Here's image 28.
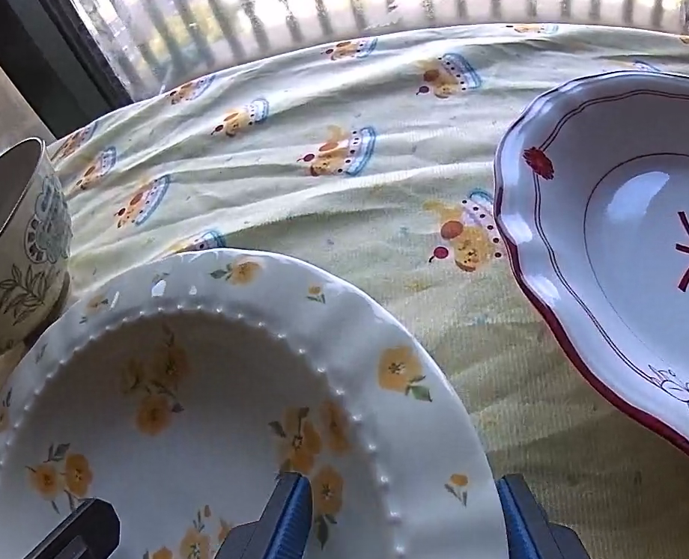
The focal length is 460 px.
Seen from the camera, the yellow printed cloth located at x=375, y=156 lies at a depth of two hundred four millimetres.
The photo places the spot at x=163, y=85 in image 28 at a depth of two thousand fourteen millimetres.
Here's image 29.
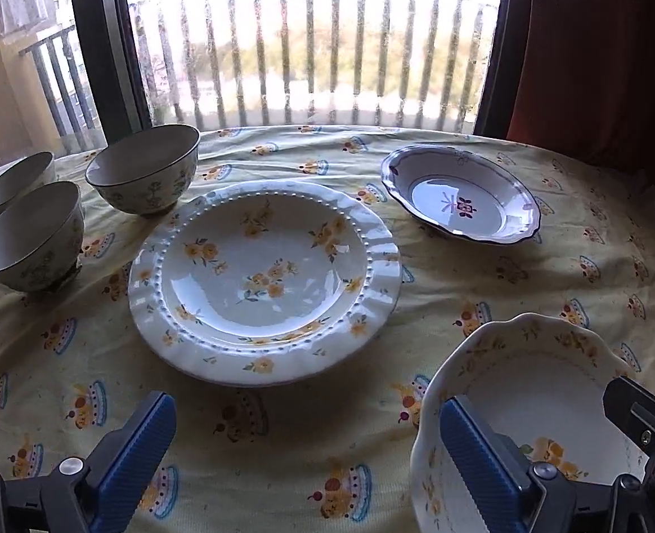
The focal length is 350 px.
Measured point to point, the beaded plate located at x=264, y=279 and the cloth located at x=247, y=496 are one hundred sixty millimetres apart.
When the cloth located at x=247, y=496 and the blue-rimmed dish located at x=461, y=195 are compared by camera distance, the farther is the blue-rimmed dish.
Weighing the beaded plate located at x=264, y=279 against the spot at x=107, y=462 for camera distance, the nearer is the spot at x=107, y=462.
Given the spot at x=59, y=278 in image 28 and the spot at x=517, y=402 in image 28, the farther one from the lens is the spot at x=59, y=278 in image 28.
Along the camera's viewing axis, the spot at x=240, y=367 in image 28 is one hundred thirty-five millimetres out.
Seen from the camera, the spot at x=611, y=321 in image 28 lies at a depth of one hundred fifteen millimetres.
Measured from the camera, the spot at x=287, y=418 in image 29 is one hundred ninety-seven millimetres away.
